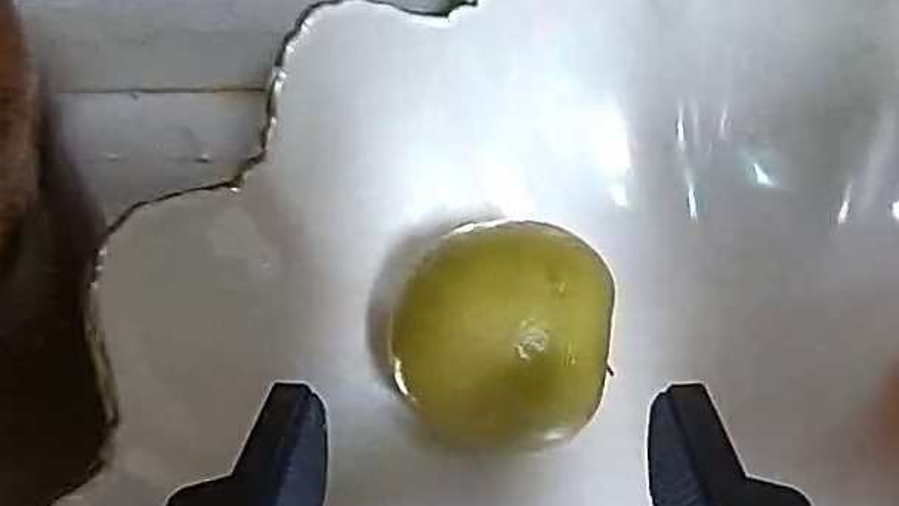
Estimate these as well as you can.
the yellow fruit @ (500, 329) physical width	4.3 centimeters
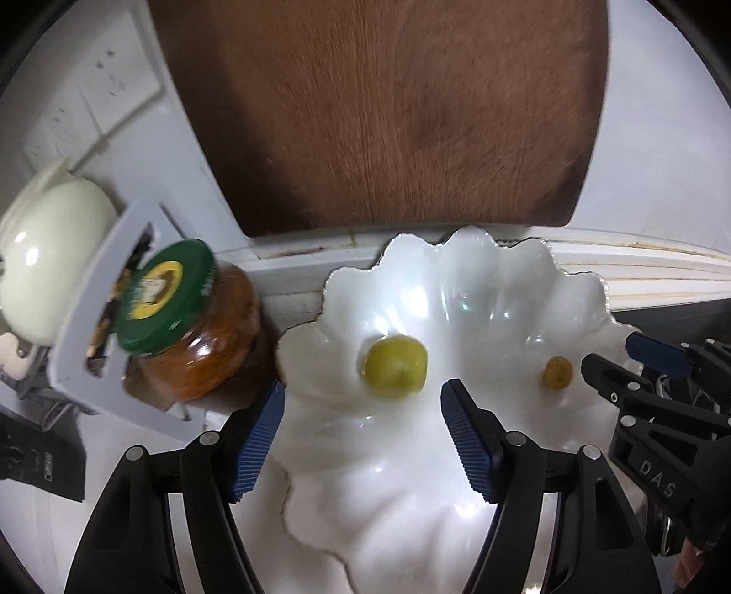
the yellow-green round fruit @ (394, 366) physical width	4.6 centimeters
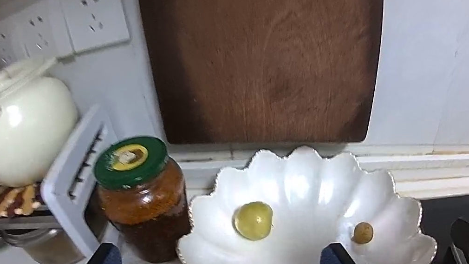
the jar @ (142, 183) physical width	9.2 centimeters
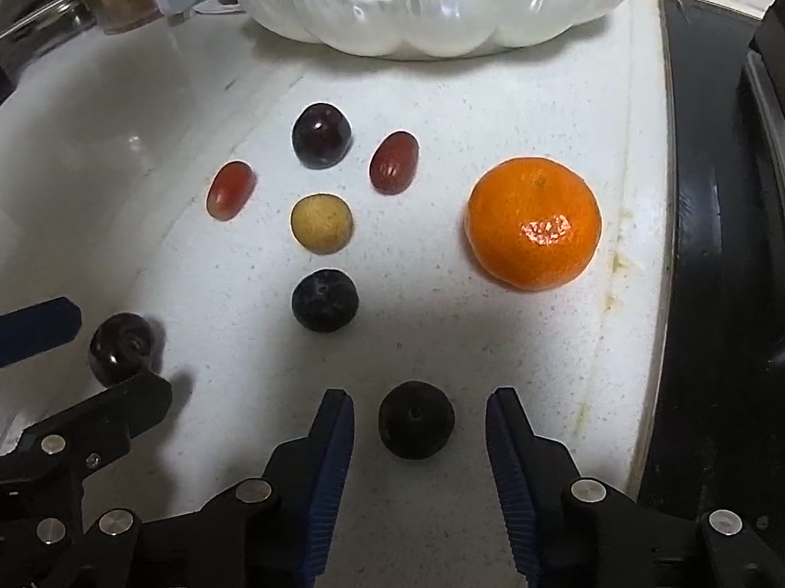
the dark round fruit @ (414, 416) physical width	2.1 centimeters
